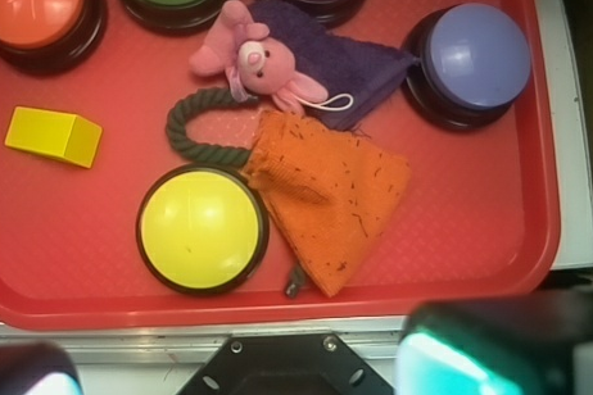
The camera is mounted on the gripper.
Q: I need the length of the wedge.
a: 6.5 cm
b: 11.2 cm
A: a
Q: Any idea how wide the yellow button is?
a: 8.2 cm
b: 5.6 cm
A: a
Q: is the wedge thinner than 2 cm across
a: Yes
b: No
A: b
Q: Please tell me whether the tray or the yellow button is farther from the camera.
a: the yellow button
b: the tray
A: b
